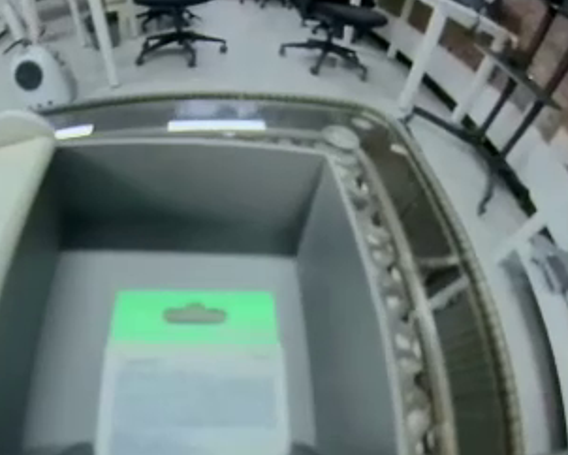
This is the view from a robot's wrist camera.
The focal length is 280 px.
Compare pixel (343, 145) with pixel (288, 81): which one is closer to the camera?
It looks like pixel (343, 145) is nearer.
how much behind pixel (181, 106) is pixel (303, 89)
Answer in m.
1.67 m behind.
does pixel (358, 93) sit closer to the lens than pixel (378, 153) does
no
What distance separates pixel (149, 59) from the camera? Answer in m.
1.97 m, roughly.
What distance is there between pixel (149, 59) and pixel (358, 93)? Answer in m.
About 1.51 m.
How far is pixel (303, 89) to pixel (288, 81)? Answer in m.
Straight line: 0.12 m.
